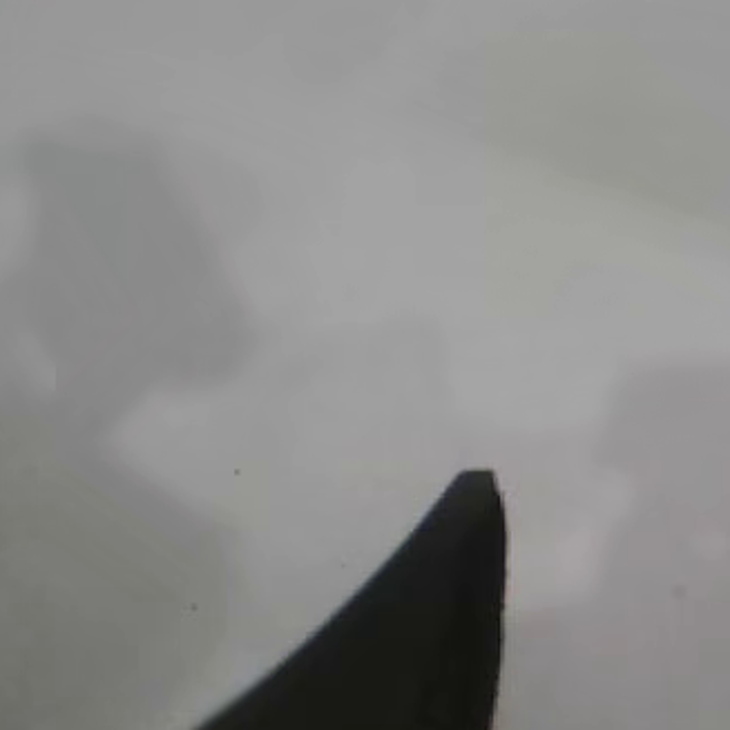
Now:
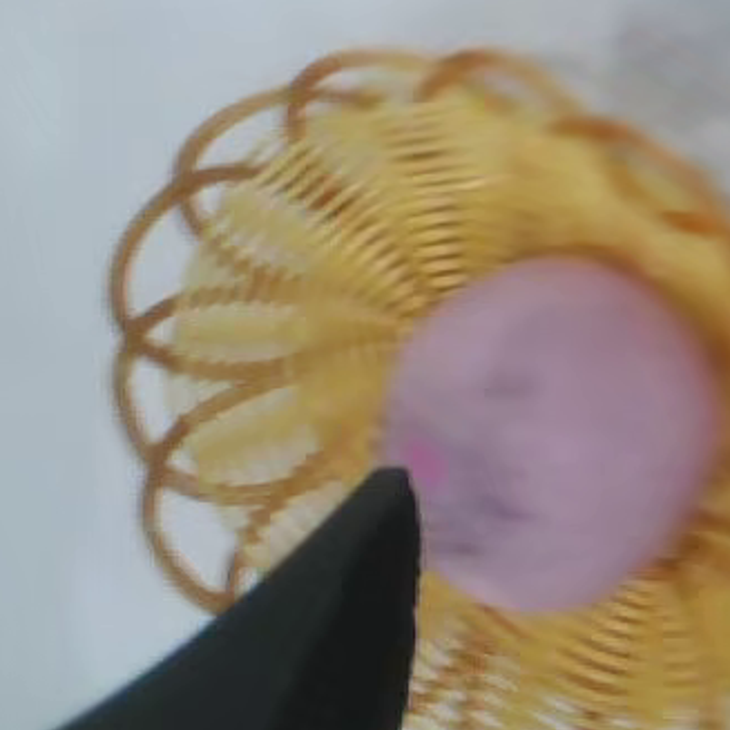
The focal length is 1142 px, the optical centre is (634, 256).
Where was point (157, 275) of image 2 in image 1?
out of view
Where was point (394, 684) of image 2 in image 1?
on the gripper
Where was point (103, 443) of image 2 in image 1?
out of view
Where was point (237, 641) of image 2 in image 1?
on the gripper
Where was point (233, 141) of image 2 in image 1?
out of view
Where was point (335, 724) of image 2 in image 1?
on the gripper
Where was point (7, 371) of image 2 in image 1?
out of view
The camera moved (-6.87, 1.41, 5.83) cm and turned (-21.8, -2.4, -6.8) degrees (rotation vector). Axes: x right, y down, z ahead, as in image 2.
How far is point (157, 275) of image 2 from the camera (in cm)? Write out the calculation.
Match in image 1: out of view, so can't triangulate
Depth ≈ 26.8 cm
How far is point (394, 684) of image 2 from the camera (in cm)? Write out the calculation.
Match in image 1: it moves with the camera, so can't triangulate
Depth ≈ 10.9 cm
